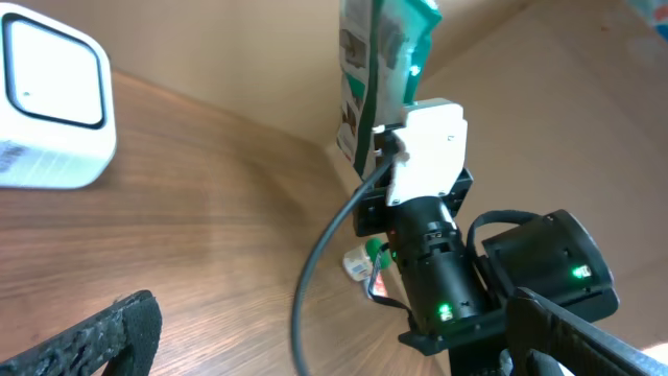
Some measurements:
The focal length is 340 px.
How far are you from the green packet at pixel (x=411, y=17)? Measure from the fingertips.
214 mm in a straight line.
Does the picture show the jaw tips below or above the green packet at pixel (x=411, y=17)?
In the picture, the jaw tips are below the green packet at pixel (x=411, y=17).
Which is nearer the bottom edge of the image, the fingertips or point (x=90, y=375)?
Point (x=90, y=375) is closer to the bottom edge than the fingertips.
